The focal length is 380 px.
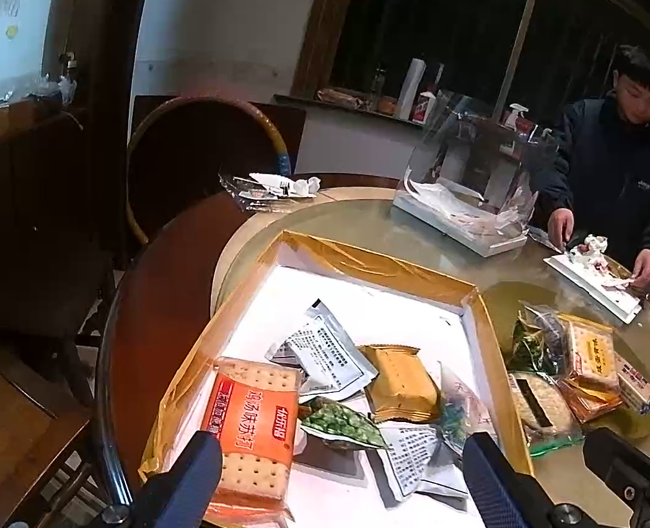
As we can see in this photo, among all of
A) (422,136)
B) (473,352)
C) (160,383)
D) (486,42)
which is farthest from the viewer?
(486,42)

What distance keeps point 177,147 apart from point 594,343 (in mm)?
1685

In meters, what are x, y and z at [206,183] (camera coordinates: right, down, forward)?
(-0.534, -0.377, 1.661)

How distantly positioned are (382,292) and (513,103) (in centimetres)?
155.2

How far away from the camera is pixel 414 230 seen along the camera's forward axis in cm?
69.0

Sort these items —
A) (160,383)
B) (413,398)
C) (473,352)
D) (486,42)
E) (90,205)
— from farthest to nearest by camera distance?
(486,42), (90,205), (473,352), (160,383), (413,398)

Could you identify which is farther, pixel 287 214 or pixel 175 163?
pixel 175 163

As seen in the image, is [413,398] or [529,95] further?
[529,95]

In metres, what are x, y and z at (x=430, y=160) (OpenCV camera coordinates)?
(0.193, -0.199, 0.682)

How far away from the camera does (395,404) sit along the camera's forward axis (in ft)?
0.815

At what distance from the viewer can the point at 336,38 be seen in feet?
4.928

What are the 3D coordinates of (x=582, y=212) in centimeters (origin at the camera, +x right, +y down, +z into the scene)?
(74.2, -18.6, 93.7)

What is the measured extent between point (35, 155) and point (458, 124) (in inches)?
43.54

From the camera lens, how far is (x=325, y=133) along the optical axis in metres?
1.620

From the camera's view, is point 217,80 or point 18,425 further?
point 217,80

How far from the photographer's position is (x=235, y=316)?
1.017 ft

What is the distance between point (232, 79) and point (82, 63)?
65.9 centimetres

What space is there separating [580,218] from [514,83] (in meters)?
0.930

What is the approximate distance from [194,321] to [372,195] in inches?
22.49

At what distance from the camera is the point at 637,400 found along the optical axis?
11.95 inches

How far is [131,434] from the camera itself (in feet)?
0.791

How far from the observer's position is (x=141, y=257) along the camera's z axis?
46.2 centimetres

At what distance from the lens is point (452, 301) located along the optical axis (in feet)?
1.358
